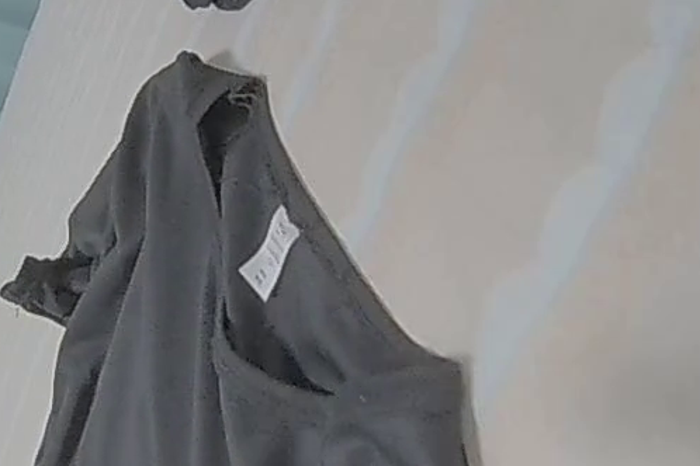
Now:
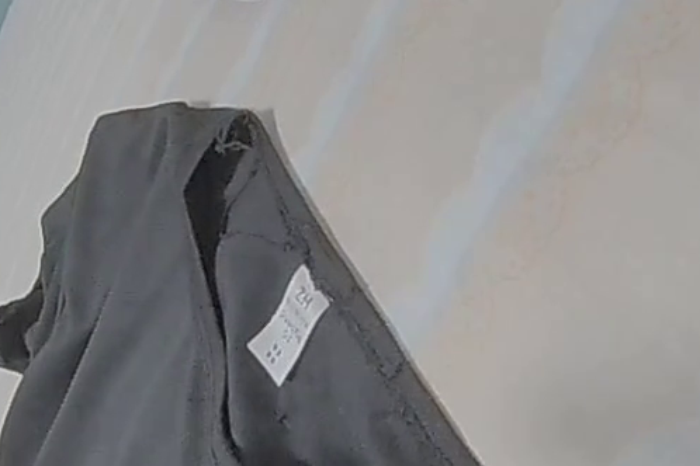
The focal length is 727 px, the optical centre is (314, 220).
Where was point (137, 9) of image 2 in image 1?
[143, 27]
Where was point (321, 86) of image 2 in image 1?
[292, 68]
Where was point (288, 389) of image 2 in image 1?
[272, 301]
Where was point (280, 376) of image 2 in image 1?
[266, 293]
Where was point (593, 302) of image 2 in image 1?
[469, 195]
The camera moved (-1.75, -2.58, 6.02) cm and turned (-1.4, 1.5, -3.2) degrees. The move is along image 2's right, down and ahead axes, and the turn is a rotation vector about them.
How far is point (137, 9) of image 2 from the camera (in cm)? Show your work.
In image 1: (143, 27)
Lens distortion: too large to triangulate
Depth by eye ≈ 45.8 cm
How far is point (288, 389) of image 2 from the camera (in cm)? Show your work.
In image 1: (272, 301)
Lens distortion: small
With the camera's turn undone = (272, 301) rotated by (1.4, -1.5, 3.2) degrees = (249, 280)
Disparity in y = 280 - 389 = -109 px
Pixels from centre = 280 - 220 = 60 px
Depth = (focal length × move down - pixels from centre × move ahead) / disparity = (727 × (-2.58) - 60 × 6.02) / (-109) = (-1875.66 - 361.2) / (-109) = -2236.86 / (-109) = 20.5 cm
